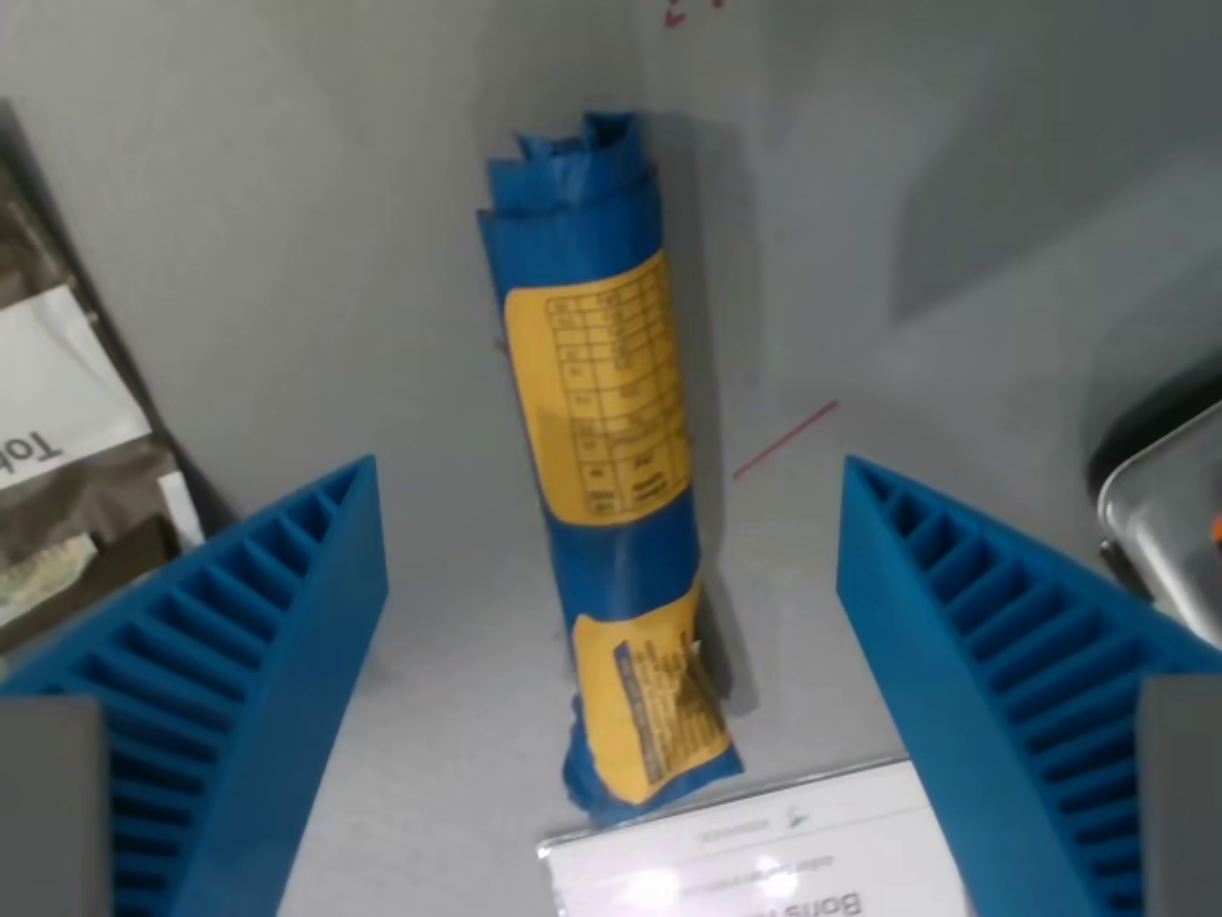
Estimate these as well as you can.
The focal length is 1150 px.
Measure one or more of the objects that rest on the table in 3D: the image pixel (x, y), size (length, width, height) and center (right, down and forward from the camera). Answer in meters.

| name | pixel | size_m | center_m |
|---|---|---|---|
| blue cylindrical package | [571, 234] | [0.148, 0.036, 0.035] | [0.000, 0.007, 0.243] |

